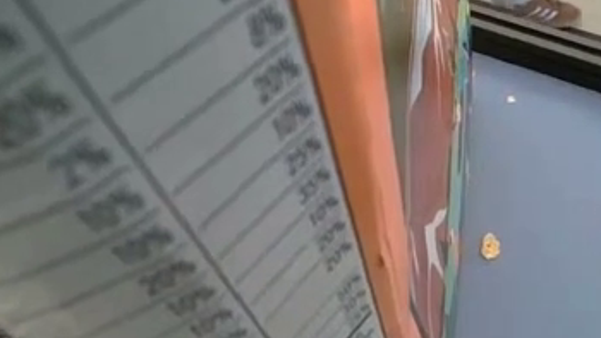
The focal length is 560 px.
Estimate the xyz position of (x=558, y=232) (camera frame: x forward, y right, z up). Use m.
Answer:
(0.242, 0.117, -0.029)

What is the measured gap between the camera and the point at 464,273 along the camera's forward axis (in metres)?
0.24

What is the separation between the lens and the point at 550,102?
0.957ft

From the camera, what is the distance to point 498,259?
238mm

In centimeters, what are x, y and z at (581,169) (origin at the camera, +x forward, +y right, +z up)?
(26.2, 13.9, 0.0)

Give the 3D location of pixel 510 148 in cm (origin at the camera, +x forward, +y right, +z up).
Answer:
(27.5, 10.8, 1.0)

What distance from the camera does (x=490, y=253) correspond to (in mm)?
241

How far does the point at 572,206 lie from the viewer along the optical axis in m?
0.25

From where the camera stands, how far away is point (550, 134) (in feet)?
0.91

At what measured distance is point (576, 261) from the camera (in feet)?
0.76

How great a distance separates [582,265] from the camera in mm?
231

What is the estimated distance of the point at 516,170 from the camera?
0.873ft
